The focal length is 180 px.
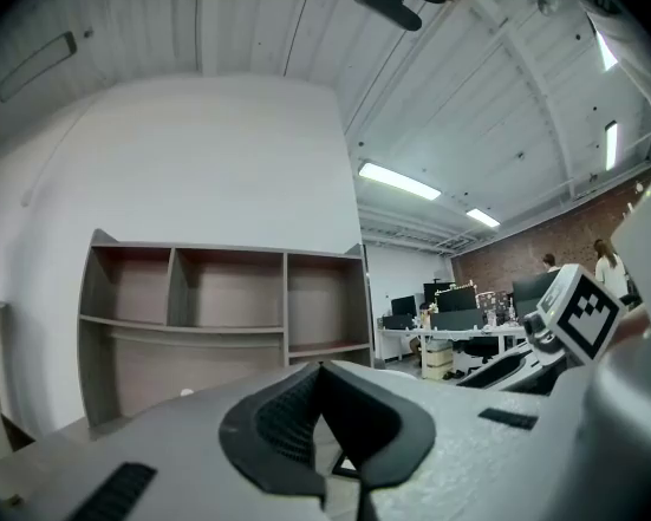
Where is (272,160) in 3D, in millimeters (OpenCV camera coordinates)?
(-237, -464, 744)

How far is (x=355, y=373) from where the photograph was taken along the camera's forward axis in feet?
0.263

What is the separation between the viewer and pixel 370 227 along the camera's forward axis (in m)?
3.885

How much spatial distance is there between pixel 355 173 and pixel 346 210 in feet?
5.839

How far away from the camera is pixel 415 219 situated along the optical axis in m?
3.303

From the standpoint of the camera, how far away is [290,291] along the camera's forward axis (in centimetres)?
59.8

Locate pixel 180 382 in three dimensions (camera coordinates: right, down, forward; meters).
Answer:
(-0.444, 0.370, 0.376)

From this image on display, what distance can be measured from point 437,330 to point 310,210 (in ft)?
8.418

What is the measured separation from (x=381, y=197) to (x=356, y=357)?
276.3 centimetres

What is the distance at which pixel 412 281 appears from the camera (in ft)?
14.276

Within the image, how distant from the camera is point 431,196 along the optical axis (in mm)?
2121

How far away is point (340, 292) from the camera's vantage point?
0.662 metres

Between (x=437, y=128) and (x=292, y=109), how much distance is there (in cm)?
168.1

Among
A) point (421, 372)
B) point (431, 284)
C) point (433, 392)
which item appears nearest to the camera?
point (433, 392)

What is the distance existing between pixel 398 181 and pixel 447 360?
2661 millimetres

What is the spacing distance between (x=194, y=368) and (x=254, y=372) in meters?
0.192

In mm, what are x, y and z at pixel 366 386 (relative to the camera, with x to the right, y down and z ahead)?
(19, 55, 66)

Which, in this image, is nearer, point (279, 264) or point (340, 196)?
point (279, 264)

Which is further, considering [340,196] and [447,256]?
[447,256]

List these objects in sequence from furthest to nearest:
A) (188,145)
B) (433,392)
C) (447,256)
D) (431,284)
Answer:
(447,256)
(431,284)
(188,145)
(433,392)

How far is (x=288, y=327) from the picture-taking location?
556mm

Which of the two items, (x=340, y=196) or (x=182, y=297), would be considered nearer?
(x=182, y=297)

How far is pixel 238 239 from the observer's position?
23.04 inches
